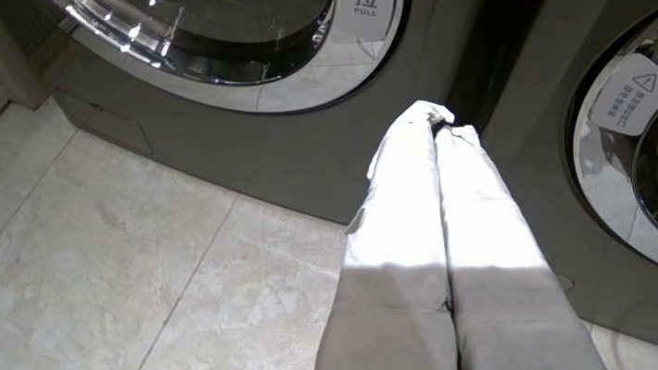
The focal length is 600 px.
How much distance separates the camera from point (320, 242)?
1.15 meters

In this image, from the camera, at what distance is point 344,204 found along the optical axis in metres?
1.04

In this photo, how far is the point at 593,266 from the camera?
858mm

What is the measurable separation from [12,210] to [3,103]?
0.797 ft

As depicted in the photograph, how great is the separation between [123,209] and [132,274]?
5.42 inches

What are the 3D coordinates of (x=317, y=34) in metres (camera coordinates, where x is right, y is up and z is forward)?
(-0.012, 0.168, 0.669)

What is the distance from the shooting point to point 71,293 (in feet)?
3.69

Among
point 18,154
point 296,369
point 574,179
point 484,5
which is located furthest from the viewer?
point 18,154

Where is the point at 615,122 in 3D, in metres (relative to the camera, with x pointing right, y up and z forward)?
(0.288, 0.063, 0.580)

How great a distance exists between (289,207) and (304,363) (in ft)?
0.94

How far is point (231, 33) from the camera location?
29.28 inches

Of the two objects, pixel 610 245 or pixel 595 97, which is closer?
pixel 595 97

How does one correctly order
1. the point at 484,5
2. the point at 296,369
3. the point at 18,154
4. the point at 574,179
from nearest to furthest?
the point at 484,5, the point at 574,179, the point at 296,369, the point at 18,154

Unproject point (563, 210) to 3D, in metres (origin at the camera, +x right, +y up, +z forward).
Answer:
(0.308, -0.034, 0.767)

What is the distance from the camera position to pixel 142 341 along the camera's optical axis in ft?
3.53

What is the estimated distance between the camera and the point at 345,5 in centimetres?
60.5

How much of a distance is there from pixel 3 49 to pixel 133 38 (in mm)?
441

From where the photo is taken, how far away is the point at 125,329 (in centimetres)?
108.9

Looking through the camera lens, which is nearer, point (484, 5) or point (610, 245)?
point (484, 5)

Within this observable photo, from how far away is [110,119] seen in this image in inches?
44.65

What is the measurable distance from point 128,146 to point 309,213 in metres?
0.40

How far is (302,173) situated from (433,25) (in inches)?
17.90

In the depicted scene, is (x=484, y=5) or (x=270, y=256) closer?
(x=484, y=5)
